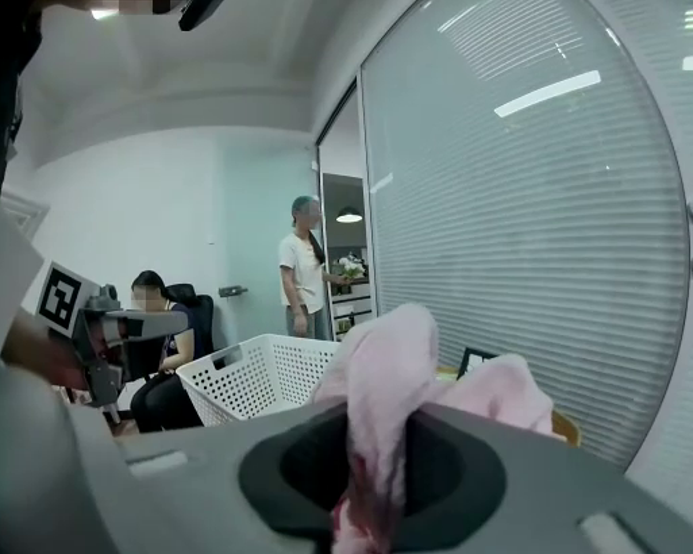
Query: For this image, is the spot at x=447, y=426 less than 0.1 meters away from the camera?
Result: yes
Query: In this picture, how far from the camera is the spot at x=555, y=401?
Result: 29.4 centimeters
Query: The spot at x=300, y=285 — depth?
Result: 143.7 centimeters
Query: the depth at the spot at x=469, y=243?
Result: 55.4 centimeters
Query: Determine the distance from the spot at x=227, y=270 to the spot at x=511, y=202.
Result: 188.6 centimeters
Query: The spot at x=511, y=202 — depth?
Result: 42.1 centimeters
